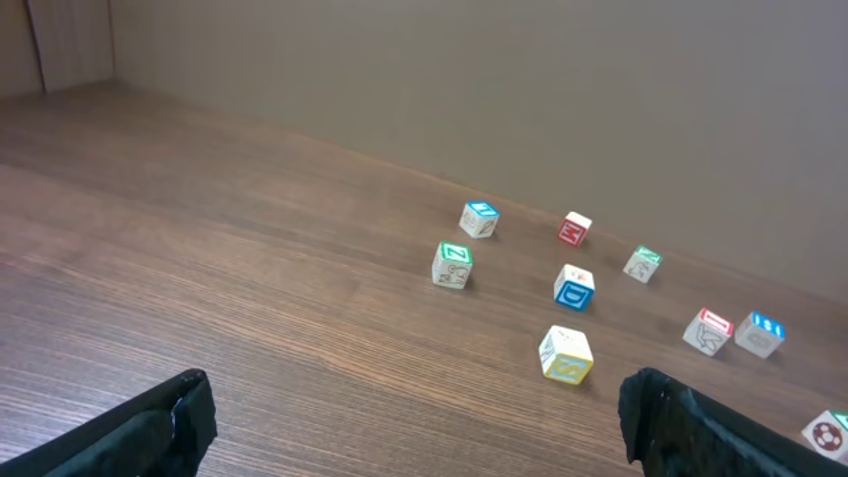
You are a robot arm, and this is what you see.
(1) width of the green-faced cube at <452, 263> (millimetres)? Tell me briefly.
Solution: The green-faced cube at <452, 263> is approximately 35 millimetres in width.
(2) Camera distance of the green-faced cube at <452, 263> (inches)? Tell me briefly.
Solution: The green-faced cube at <452, 263> sits 15.5 inches from the camera.
